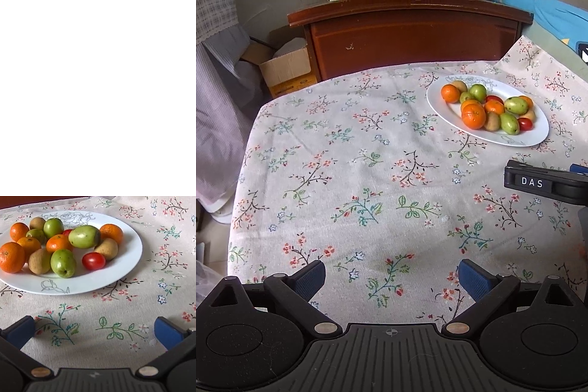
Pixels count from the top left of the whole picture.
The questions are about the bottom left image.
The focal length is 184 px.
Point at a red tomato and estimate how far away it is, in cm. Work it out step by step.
Location: (93, 260)
Endpoints: (82, 265), (104, 257)
Apparent size = √((104 − 82)² + (265 − 257)²) = 23 px
Physical size ≈ 2.5 cm
Distance from the camera = focal length × physical size ÷ apparent size = 184 × 2.5 ÷ 23 = 20.0 cm
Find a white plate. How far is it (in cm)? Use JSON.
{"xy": [121, 267], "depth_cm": 20.0}
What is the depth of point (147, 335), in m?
0.147
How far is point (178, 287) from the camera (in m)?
0.185
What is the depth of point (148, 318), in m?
0.161
